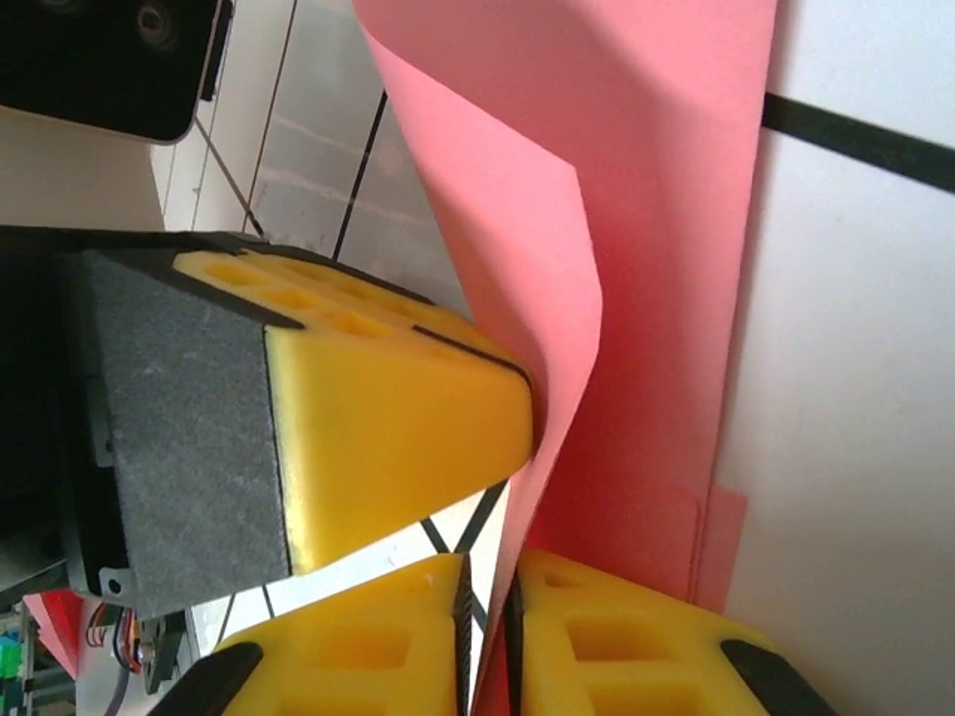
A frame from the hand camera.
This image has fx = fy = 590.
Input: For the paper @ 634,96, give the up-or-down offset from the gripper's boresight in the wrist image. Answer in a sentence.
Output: On the wrist cam picture, the paper @ 634,96 is away from where the fingers aim, vertically, by 6.9 cm up.
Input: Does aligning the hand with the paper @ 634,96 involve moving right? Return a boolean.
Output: true
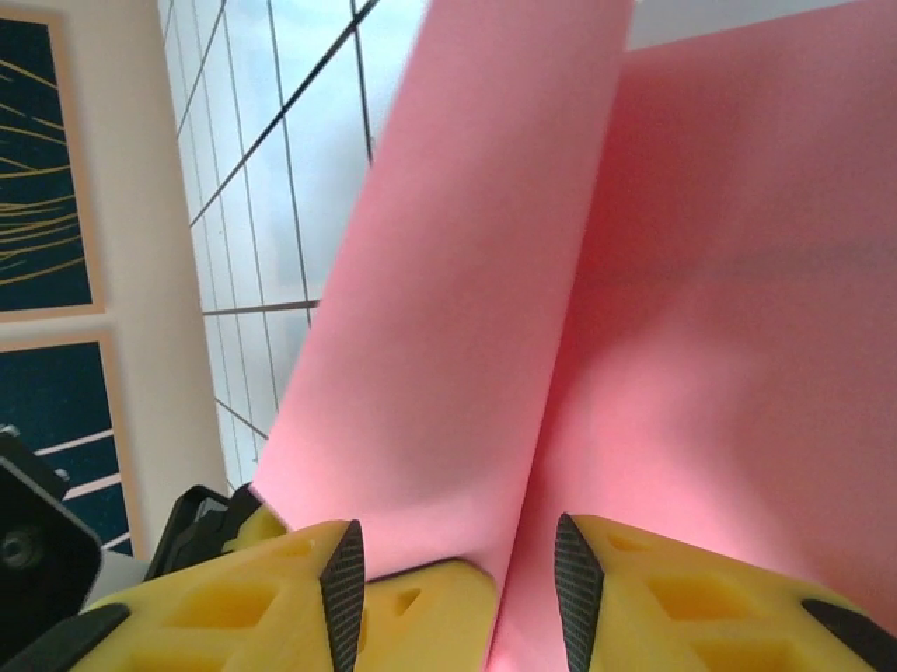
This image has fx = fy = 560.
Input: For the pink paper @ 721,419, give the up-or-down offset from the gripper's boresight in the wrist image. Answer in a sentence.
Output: On the wrist cam picture, the pink paper @ 721,419 is away from where the fingers aim, vertically, by 1.6 cm up.
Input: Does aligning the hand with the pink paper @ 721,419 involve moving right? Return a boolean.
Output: true
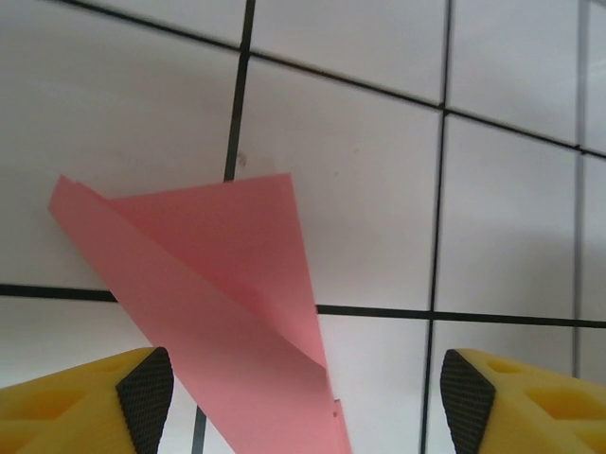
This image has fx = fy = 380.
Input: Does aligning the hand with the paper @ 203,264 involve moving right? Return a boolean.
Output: false
